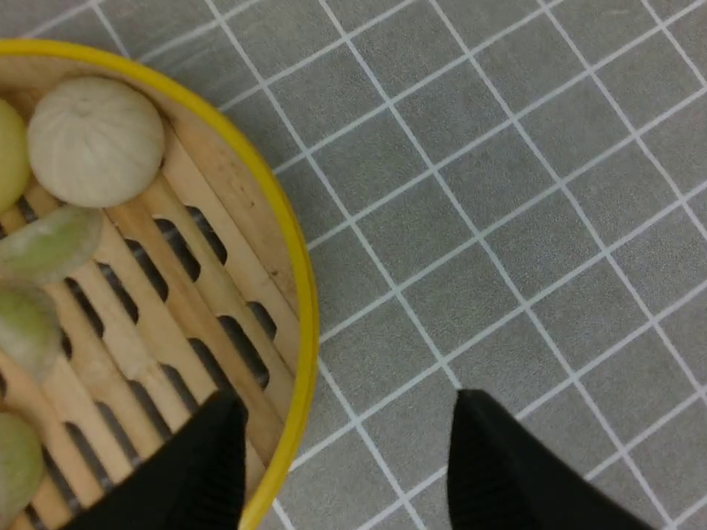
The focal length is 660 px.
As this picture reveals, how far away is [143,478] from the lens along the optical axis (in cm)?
8.3

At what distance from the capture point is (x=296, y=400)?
9.28 inches

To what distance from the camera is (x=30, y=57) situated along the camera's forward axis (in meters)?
0.248

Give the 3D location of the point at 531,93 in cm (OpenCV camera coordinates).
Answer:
(8.4, -8.1, 31.8)

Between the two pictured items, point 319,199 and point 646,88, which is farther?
point 646,88

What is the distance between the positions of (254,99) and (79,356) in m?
0.136

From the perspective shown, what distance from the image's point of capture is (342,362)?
286 millimetres

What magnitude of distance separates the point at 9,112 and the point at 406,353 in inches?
7.33

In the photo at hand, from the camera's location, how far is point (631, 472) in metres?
0.293

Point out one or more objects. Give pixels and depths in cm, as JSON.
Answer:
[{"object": "round yellow-rimmed bamboo steamer", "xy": [243, 213], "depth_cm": 26.8}, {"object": "pale dumplings", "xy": [44, 246], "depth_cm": 25.6}]

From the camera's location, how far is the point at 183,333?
0.867 feet

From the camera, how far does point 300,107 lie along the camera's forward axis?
1.001 ft

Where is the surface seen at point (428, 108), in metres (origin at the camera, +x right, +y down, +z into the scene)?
(0.035, -0.073, 0.312)

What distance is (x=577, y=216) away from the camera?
1.016 feet

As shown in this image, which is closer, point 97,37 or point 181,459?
point 181,459

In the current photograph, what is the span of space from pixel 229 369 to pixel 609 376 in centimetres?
16.8

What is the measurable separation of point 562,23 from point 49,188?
24.5cm
